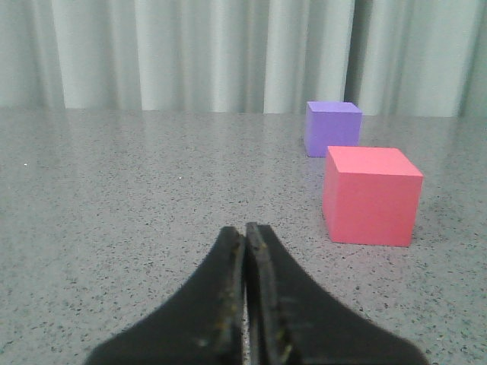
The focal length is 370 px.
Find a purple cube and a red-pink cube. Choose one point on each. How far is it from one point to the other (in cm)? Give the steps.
Purple cube: at (333, 122), depth: about 45.3 cm
Red-pink cube: at (373, 182), depth: about 27.0 cm
Offset in the image plane: about 6.7 cm
Depth offset = 45.3 - 27.0 = 18.3 cm
Straight-line distance = sqrt(offset in the image plane^2 + depth offset^2) = sqrt(6.7^2 + 18.3^2) = 19.5 cm
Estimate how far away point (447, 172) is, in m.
0.429
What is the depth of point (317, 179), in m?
0.405
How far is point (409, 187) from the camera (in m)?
0.269
